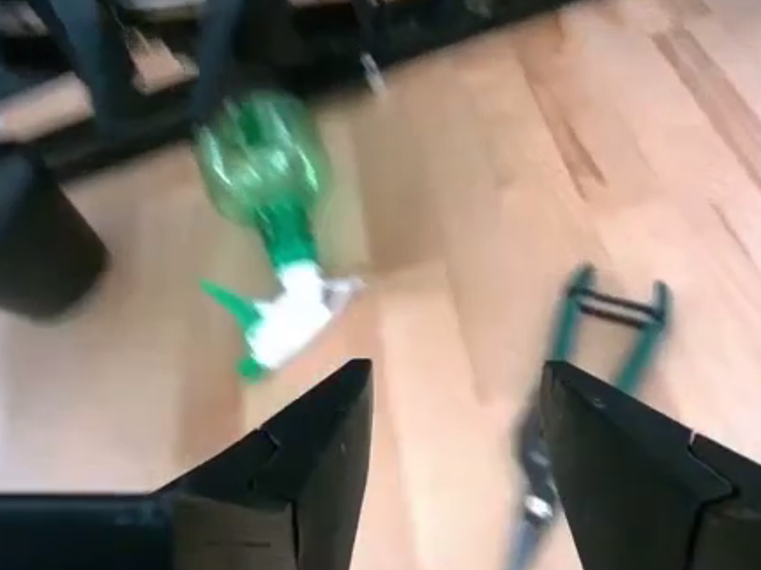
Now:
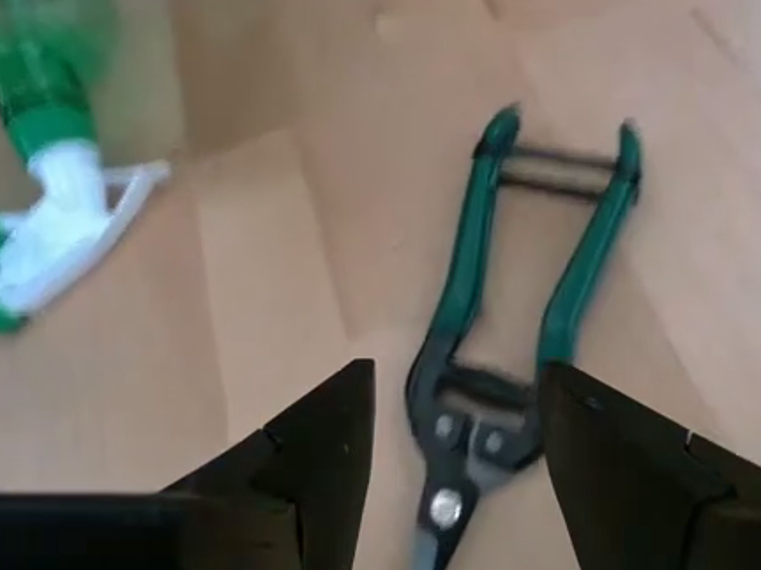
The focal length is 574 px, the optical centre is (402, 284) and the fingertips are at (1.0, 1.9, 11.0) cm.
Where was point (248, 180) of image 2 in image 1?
[414, 295]
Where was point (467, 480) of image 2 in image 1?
[548, 488]
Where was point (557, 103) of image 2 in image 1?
[621, 261]
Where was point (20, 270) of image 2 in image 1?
[268, 339]
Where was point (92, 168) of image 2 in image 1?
[316, 278]
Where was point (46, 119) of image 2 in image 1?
[292, 246]
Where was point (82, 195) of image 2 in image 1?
[309, 294]
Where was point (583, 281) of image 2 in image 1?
[631, 380]
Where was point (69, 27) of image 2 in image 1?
[308, 191]
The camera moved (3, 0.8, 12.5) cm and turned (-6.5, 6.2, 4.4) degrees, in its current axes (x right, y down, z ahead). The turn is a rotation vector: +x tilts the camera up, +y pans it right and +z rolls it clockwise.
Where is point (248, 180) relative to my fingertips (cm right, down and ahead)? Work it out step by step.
Same point in image 1: (414, 295)
Lens distortion: small
Corrected for the turn = (414, 295) rotated by (6.5, -6.2, -4.4) degrees = (350, 231)
Disparity in x = 350 - 248 = 102 px
Pixels from centre = 350 - 402 = -52 px
Depth = (focal length × move right - pixels from centre × move ahead) / disparity = (574 × 3 - (-52) × 12.5) / 102 = (1722 - (-650)) / 102 = 2372 / 102 = 23.3 cm
Right of the camera = (x - centre x) × depth / focal length = (248 - 402) × 23.3 / 574 = -6.3 cm
Down from the camera = (y - centre y) × depth / focal length = (180 - 284) × 23.3 / 574 = -4.2 cm
From the fingertips = (right, down, depth) - fingertips = (-6.3, -4.2, 23.3) - (1.0, 1.9, 11.0) = (-7.3, -6.1, 12.3) cm
Would closing now pinch that exact spot? no
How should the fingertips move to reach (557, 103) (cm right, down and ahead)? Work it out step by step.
Same point in image 1: (621, 261)
Lens distortion: small
Corrected for the turn = (621, 261) rotated by (6.5, -6.2, -4.4) degrees = (550, 183)
Disparity in y = 183 - 103 = 80 px
Pixels from centre = 183 - 284 = -101 px
Depth = (focal length × move down - pixels from centre × move ahead) / disparity = (574 × 0.8 - (-101) × 12.5) / 80 = (459.2 - (-1262.5)) / 80 = 1721.7 / 80 = 21.5 cm
Right of the camera = (x - centre x) × depth / focal length = (557 - 402) × 21.5 / 574 = 5.8 cm
Down from the camera = (y - centre y) × depth / focal length = (103 - 284) × 21.5 / 574 = -6.8 cm
From the fingertips = (right, down, depth) - fingertips = (5.8, -6.8, 21.5) - (1.0, 1.9, 11.0) = (4.8, -8.7, 10.5) cm
Would closing now pinch that exact spot? no
